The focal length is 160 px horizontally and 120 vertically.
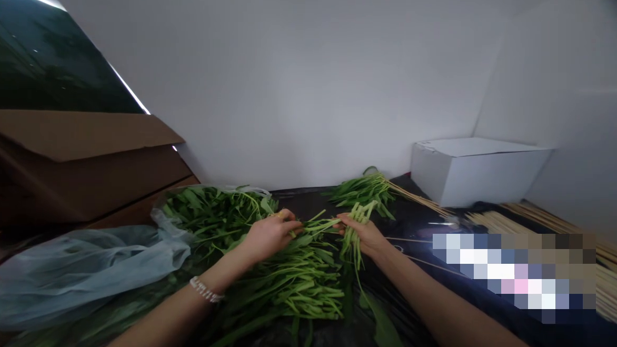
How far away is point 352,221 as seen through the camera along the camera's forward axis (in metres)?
0.34

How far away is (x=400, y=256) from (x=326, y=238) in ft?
0.62

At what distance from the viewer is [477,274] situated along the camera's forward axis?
0.938ft

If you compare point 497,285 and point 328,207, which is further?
point 328,207

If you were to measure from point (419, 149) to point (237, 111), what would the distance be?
1.31 metres

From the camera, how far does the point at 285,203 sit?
0.69m

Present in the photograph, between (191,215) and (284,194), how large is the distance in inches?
15.24

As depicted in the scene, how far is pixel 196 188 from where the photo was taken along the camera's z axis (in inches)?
20.75

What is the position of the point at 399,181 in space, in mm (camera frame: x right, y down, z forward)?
(391, 49, 692)

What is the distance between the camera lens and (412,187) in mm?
648

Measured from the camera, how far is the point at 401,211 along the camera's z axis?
0.49 meters

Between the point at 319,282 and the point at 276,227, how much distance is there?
0.17 metres

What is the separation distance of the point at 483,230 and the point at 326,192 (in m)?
0.48

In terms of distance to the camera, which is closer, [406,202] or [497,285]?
[497,285]

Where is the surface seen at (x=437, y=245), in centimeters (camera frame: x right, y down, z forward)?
(27.3, 20.3, 33.0)

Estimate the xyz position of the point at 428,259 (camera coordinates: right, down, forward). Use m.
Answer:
(0.252, 0.239, 0.326)

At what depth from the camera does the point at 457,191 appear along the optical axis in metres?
0.44

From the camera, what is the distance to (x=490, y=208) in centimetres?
42.8

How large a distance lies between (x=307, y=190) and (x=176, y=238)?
0.51 meters

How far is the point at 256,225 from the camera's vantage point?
302 mm
